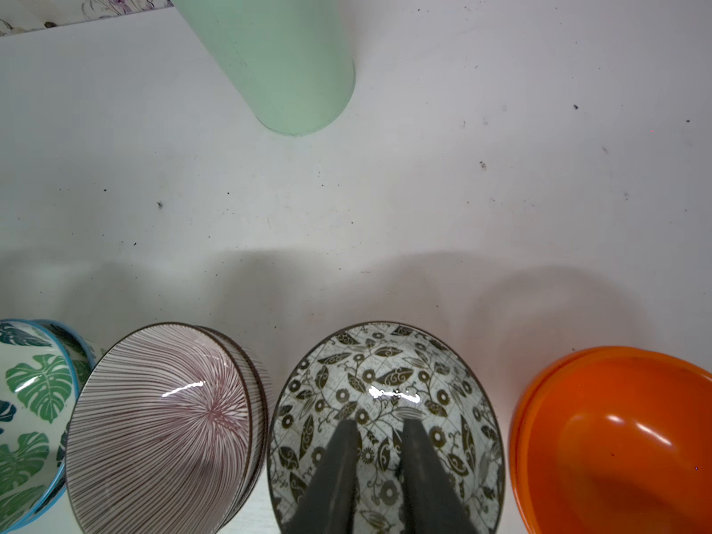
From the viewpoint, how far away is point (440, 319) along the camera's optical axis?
22.1cm

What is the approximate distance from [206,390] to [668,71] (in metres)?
0.420

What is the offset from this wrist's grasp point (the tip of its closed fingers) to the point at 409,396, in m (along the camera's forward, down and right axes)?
(0.095, 0.027, 0.029)

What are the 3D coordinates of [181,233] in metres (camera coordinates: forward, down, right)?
(0.282, -0.029, -0.158)

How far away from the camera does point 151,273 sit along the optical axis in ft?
0.918

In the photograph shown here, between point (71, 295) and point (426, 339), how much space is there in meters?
0.329

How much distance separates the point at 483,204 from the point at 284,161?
17.8 centimetres

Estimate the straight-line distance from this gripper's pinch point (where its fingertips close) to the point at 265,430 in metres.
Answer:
0.106

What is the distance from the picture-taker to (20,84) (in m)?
0.370

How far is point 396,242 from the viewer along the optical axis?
24.0cm

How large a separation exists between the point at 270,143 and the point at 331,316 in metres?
0.162

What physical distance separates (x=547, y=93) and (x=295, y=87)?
0.207 m

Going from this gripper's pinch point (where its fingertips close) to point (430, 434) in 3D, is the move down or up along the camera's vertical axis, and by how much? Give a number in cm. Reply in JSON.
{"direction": "down", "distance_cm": 4.5}

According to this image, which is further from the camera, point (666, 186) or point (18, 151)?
point (18, 151)

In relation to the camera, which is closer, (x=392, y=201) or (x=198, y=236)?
(x=392, y=201)

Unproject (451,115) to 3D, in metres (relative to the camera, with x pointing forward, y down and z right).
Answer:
(0.254, -0.122, 0.083)

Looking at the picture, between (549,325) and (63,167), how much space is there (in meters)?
0.477

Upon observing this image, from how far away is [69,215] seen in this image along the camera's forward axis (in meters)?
0.313

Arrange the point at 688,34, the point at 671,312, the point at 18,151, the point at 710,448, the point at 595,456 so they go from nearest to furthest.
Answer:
the point at 710,448, the point at 595,456, the point at 671,312, the point at 688,34, the point at 18,151

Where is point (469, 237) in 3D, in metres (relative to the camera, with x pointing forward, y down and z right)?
(0.229, -0.022, 0.089)

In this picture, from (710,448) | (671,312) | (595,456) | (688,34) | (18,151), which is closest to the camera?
(710,448)

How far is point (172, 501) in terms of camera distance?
183 millimetres

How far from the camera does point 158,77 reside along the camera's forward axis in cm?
33.1

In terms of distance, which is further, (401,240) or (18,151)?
(18,151)

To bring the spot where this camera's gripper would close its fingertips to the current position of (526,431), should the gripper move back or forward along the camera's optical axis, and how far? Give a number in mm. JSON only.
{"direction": "forward", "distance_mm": 41}

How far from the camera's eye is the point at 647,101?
0.223 meters

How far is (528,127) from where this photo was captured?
0.781 feet
